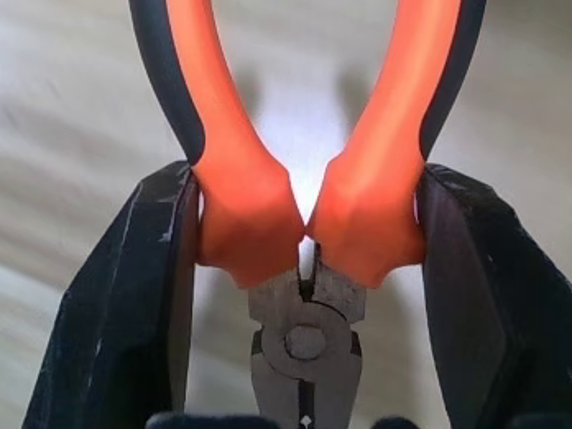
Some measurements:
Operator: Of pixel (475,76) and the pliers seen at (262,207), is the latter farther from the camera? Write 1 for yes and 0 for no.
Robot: 0
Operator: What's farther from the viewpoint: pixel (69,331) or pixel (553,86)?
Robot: pixel (553,86)
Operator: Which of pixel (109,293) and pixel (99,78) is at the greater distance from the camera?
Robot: pixel (99,78)
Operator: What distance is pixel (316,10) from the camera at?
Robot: 24.5 cm
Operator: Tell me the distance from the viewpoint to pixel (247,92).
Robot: 24.4 cm
